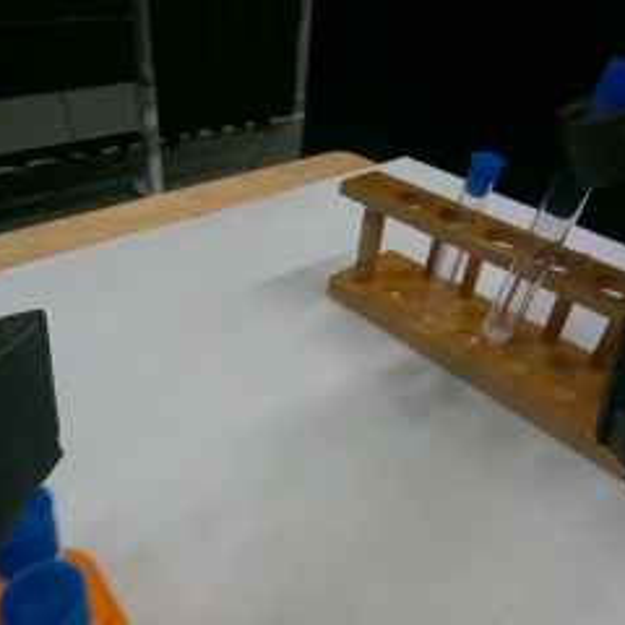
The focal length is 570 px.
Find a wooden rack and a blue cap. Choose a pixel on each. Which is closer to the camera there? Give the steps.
Wooden rack: at (540, 373), depth ≈ 31.9 cm
Blue cap: at (32, 592), depth ≈ 10.8 cm
Depths: 10.8 < 31.9
Answer: blue cap
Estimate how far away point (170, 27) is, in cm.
213.9
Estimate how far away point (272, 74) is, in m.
2.53
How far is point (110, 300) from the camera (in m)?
0.38
